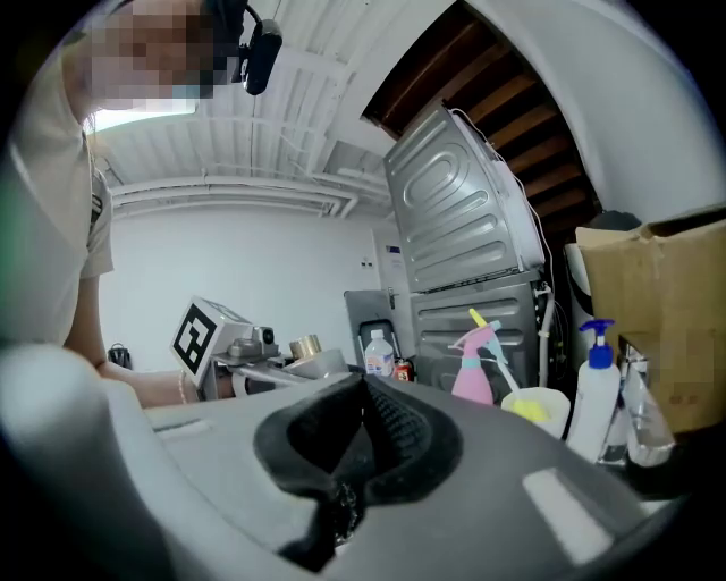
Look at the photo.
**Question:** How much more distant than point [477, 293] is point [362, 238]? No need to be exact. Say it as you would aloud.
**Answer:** one hundred ninety-eight centimetres

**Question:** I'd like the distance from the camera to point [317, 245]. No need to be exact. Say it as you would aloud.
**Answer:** two hundred fourteen centimetres

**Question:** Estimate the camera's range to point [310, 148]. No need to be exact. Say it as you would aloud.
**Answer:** one hundred forty-nine centimetres

